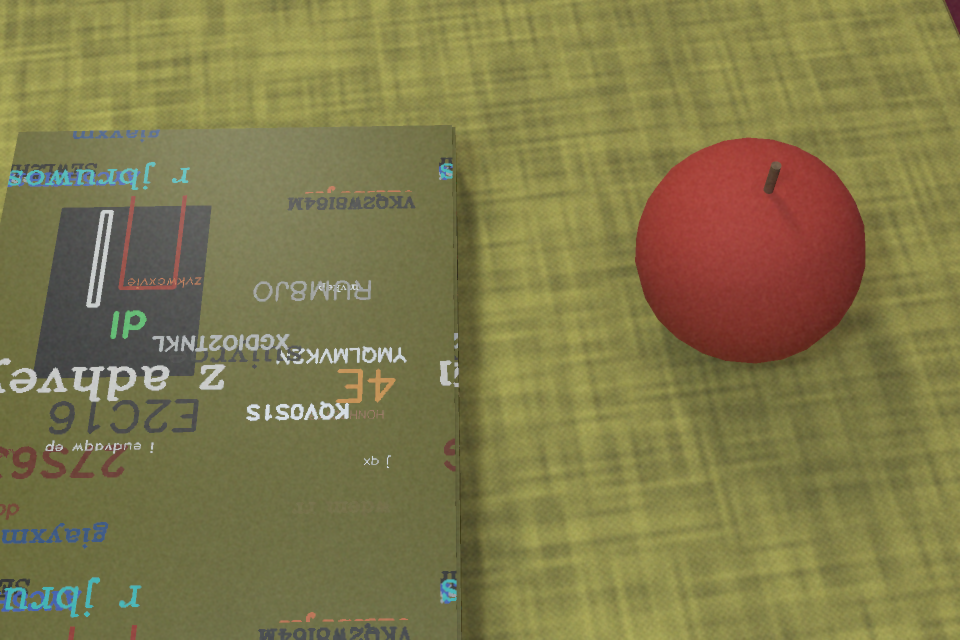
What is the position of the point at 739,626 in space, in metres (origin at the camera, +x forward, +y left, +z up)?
(0.327, -0.065, -0.077)

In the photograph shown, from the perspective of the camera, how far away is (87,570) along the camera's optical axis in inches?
12.34

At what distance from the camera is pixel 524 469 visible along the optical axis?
34.9cm

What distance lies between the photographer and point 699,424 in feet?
1.165

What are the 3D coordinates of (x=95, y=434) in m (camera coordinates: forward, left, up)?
(0.332, 0.098, -0.029)

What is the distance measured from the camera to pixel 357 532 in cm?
31.8

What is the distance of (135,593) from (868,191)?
241 mm

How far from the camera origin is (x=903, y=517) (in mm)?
341

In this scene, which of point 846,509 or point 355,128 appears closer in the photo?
point 846,509

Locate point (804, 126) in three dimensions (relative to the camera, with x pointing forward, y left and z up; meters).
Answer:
(0.407, -0.102, 0.061)

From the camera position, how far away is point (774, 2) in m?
0.433

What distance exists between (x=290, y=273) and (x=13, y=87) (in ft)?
0.426

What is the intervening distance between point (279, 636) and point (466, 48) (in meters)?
0.206

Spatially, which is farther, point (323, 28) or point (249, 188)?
point (323, 28)

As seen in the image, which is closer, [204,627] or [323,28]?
[204,627]

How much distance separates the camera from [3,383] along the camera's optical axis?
33.9cm

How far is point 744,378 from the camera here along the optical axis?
36.2 centimetres

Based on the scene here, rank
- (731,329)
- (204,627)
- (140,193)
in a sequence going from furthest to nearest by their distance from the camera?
1. (140,193)
2. (731,329)
3. (204,627)

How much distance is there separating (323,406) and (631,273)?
0.335 feet

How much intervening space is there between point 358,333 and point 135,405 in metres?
0.061

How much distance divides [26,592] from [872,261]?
0.249 m

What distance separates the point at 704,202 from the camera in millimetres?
328

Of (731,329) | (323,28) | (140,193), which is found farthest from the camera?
(323,28)
